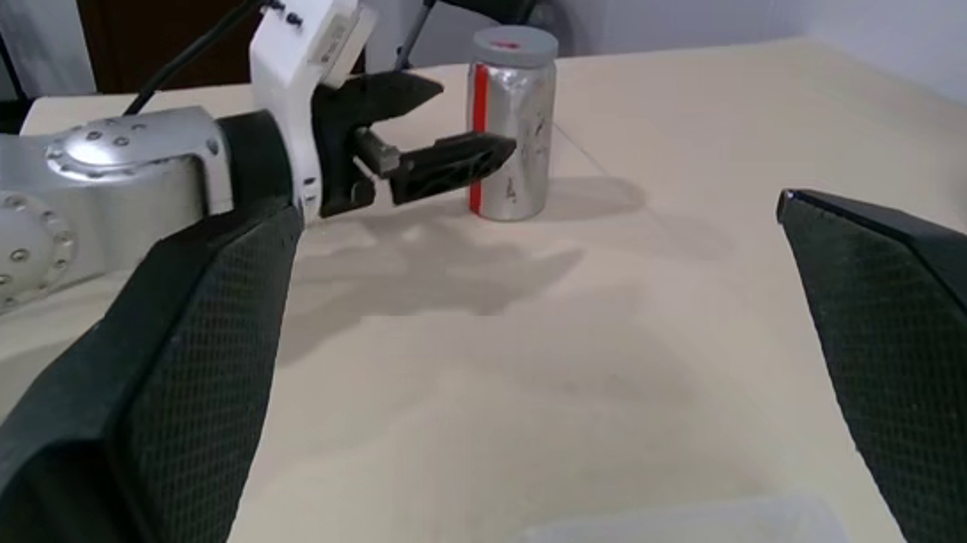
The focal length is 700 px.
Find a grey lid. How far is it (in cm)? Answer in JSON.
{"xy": [499, 45], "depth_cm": 38.9}
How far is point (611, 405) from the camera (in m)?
0.29
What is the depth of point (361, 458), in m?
0.26
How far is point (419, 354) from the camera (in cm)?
31.5
